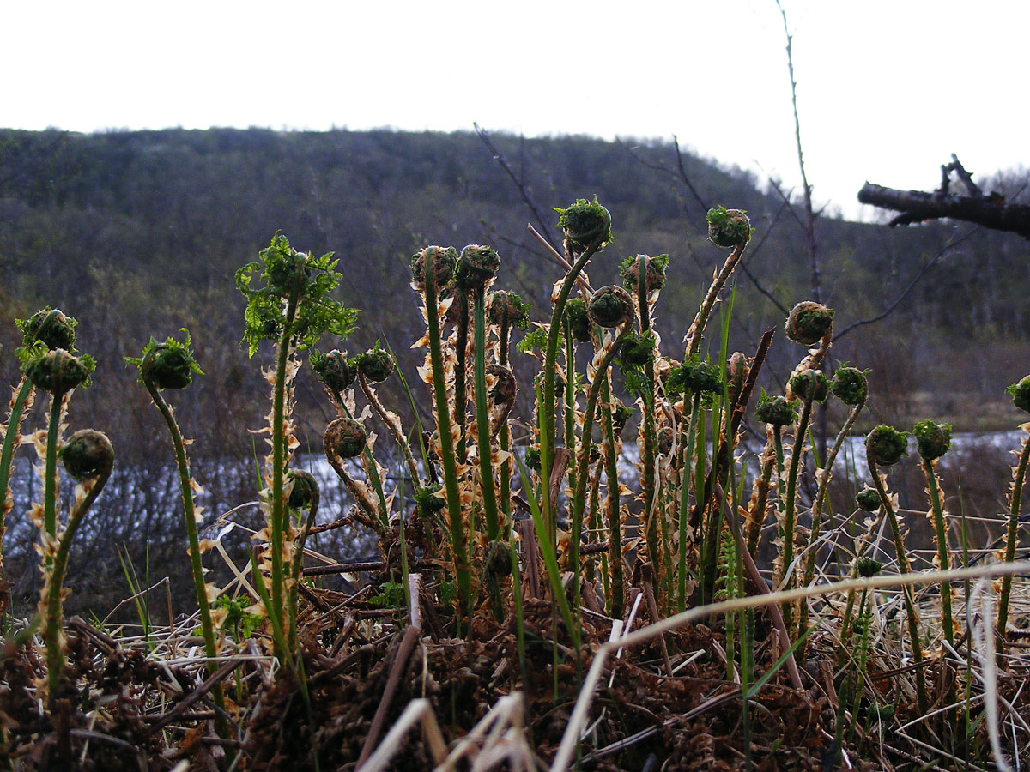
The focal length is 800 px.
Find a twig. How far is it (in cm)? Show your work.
Position in the image: (196, 695)
Endpoints: (146, 736), (245, 658)
Apparent size = sqrt((245 - 146)^2 + (736 - 658)^2) = 126 px
Actual size: about 6.6 cm
Depth = focal length * actual size / apparent size = 800 * 6.6 / 126 = 41.9 cm
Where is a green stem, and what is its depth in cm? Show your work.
Position in the image: (280, 459)
Endpoints: (280, 660), (302, 274)
Apparent size = sqrt((302 - 280)^2 + (660 - 274)^2) = 387 px
Actual size: about 20.6 cm
Depth = focal length * actual size / apparent size = 800 * 20.6 / 387 = 42.6 cm
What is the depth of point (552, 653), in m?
0.446
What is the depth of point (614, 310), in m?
0.501
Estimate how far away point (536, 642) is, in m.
0.439
